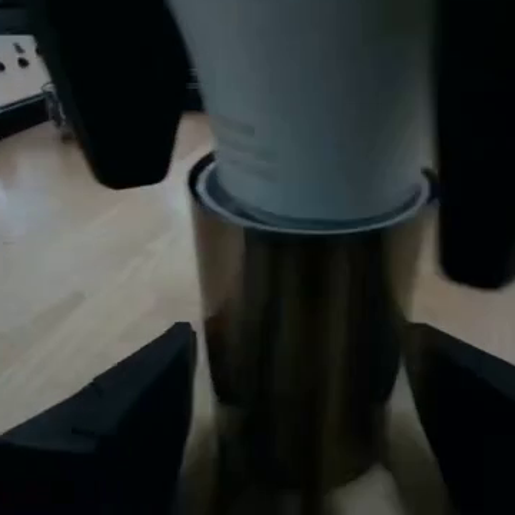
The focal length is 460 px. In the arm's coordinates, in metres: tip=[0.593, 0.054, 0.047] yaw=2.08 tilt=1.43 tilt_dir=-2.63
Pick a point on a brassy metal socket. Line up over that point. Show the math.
Brassy metal socket: at (298, 329)
Where the gripper would land: (295, 461)
Error right in the image ~ -0.002 m
Error up in the image ~ -0.017 m, ignoring height (the point only appears above the landing spot because of the viewpoint)
Image right, in the arm's axes = (cos(yaw), sin(yaw)) = (cos(2.08), sin(2.08)) = (-0.487, 0.873)
Image up, in the arm's axes = (-sin(yaw), cos(yaw)) = (-0.873, -0.487)
Move = error right * image right + error up * image up = -0.002 * (-0.487, 0.873) + (-0.017) * (-0.873, -0.487) = (0.016, 0.007) m
New position = tip + move = (0.593, 0.054) + (0.016, 0.007) = (0.609, 0.061) m
Length of the move = sqrt(0.016**2 + 0.007**2) = 0.017 m
Lined up to begin with (within 0.02 m)? 0.017 < 0.02, so yes
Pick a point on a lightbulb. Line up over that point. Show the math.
Lightbulb: at (312, 100)
Where the gripper would land: (295, 461)
Error right in the image ~ -0.001 m
Error up in the image ~ -0.018 m, ignoring height (the point only appears above the landing spot because of the viewpoint)
Image right, in the arm's axes = (cos(yaw), sin(yaw)) = (cos(2.08), sin(2.08)) = (-0.487, 0.873)
Image up, in the arm's axes = (-sin(yaw), cos(yaw)) = (-0.873, -0.487)
Move = error right * image right + error up * image up = -0.001 * (-0.487, 0.873) + (-0.018) * (-0.873, -0.487) = (0.016, 0.008) m
New position = tip + move = (0.593, 0.054) + (0.016, 0.008) = (0.609, 0.062) m
Length of the move = sqrt(0.016**2 + 0.008**2) = 0.018 m
Lined up to begin with (within 0.02 m)? 0.018 < 0.02, so yes
